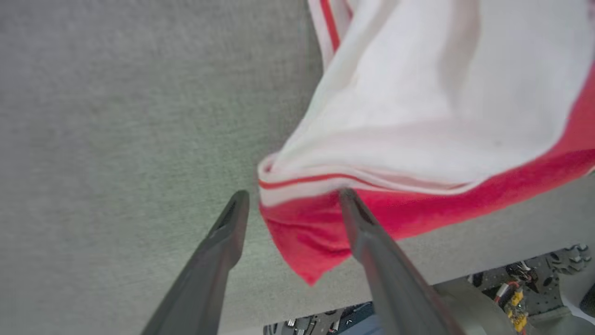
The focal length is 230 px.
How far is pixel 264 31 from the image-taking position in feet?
0.327

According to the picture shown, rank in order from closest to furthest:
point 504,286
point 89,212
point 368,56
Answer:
point 368,56 → point 89,212 → point 504,286

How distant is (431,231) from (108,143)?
0.671ft

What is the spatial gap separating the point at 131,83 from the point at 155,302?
0.150 m

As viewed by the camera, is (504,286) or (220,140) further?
(504,286)

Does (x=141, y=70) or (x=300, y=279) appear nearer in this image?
(x=141, y=70)

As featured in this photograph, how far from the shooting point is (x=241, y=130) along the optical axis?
119mm

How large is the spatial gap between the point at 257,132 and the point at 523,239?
0.221 m

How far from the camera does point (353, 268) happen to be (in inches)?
6.50

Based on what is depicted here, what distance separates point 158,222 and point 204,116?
7.1 centimetres

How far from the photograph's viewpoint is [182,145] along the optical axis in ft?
0.392

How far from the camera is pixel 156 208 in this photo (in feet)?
0.426

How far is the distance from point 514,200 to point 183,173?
20.3 cm

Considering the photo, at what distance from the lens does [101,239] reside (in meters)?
0.134

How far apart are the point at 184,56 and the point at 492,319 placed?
0.520 meters

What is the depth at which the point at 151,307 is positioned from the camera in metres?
0.160

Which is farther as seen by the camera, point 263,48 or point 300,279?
point 300,279

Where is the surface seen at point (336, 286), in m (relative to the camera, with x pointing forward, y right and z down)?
(0.172, 0.030, 0.096)

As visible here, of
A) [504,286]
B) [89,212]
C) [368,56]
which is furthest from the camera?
[504,286]

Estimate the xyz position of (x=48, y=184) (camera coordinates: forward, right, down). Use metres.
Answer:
(0.119, -0.136, 0.013)

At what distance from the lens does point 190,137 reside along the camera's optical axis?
118 millimetres

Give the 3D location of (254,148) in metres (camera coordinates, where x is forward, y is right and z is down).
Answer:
(0.124, -0.023, -0.007)

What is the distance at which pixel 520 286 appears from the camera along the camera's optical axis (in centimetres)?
47.6
